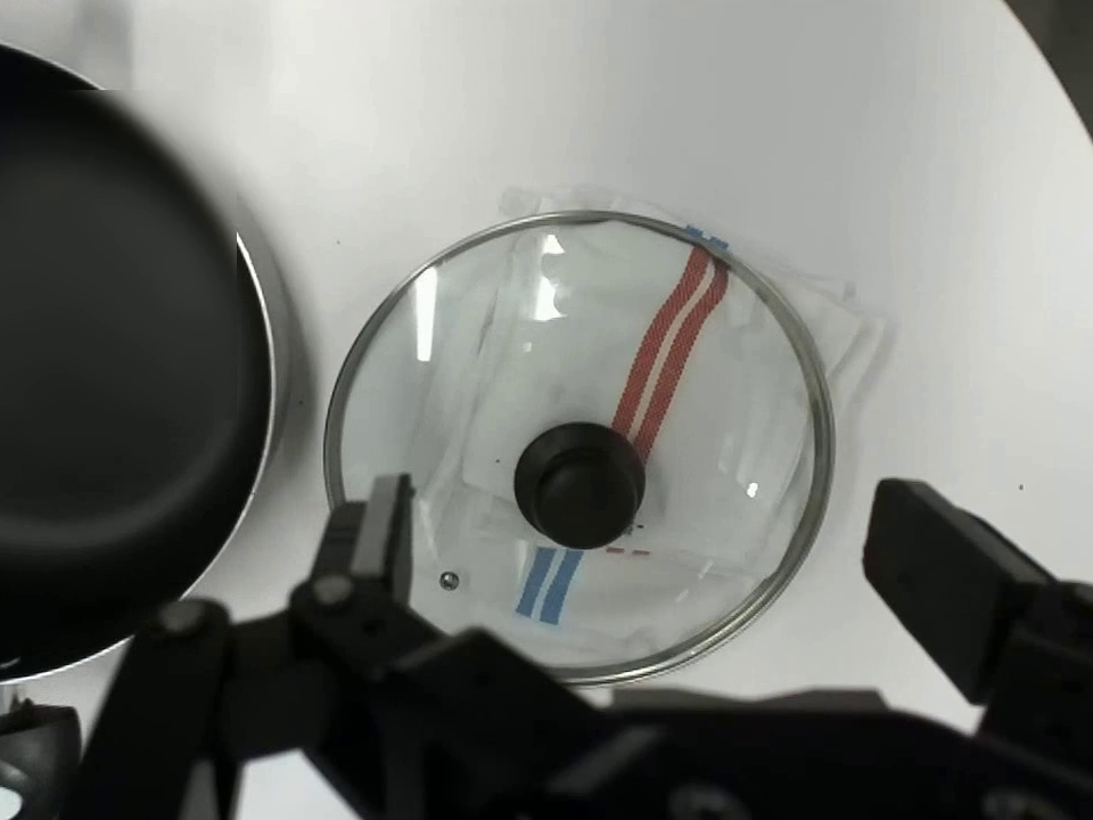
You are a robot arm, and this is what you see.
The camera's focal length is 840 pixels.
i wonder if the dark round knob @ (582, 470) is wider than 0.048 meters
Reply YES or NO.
YES
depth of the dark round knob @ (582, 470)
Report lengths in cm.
about 38.4 centimeters
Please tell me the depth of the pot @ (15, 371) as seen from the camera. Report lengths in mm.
about 413 millimeters
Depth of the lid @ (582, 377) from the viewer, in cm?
about 40.9 centimeters
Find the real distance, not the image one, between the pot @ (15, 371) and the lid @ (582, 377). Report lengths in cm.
about 28.0 centimeters
